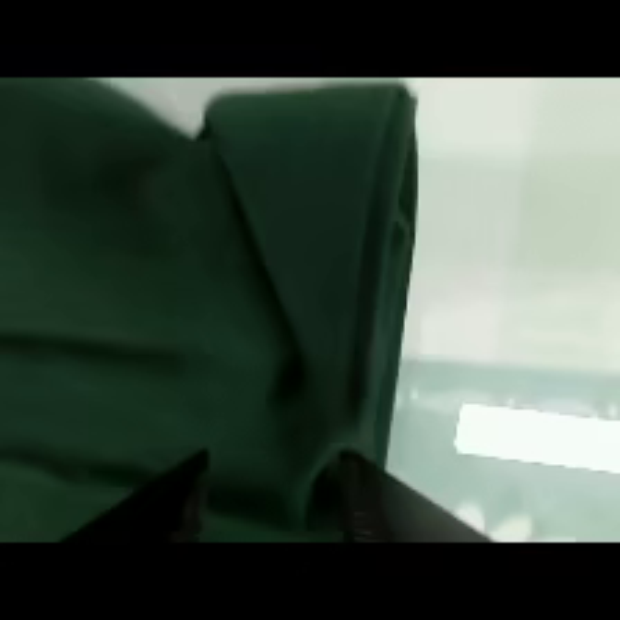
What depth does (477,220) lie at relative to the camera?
210 mm

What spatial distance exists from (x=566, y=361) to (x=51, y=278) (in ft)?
0.65

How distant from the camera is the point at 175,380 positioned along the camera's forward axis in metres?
0.26

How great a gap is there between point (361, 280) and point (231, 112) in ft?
0.23

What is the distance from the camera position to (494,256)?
214 millimetres

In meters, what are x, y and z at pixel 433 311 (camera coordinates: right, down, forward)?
(0.059, -0.012, 0.228)

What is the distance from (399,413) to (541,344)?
0.06 metres

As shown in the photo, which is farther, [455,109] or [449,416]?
[449,416]

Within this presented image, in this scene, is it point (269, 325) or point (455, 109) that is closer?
point (455, 109)

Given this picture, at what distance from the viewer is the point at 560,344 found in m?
0.22

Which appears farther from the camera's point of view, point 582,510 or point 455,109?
point 582,510

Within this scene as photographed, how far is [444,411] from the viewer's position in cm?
24.9

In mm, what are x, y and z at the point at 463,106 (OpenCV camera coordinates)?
(59, -73, 194)

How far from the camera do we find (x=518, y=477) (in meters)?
0.26

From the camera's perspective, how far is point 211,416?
0.866 ft

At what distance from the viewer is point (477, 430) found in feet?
0.82

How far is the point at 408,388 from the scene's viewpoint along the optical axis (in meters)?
0.25

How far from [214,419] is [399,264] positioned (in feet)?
0.33

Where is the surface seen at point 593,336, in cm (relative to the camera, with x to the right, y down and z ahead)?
(11.2, -0.3, 22.0)

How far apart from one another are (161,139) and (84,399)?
0.12 m

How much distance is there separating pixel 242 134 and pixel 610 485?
19.6 cm
